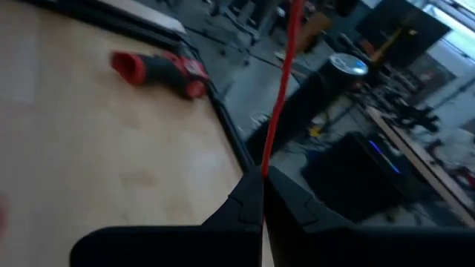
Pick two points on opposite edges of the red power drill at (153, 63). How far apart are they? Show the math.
Real size ≈ 16.9 cm
Opposite edges: (112, 54), (208, 77)
Size in the image = √((208 − 112)² + (77 − 54)²) = 99 px
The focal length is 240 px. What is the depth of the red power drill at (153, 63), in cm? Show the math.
Depth = focal length × real size / size in the image = 240 × 16.9 / 99 = 41.0 cm
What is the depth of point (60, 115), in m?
0.303
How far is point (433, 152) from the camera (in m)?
2.394
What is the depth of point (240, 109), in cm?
230.5
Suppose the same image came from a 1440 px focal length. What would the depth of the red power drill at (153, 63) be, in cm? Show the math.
Depth = focal length × real size / size in the image = 1440 × 16.9 / 99 = 245.8 cm
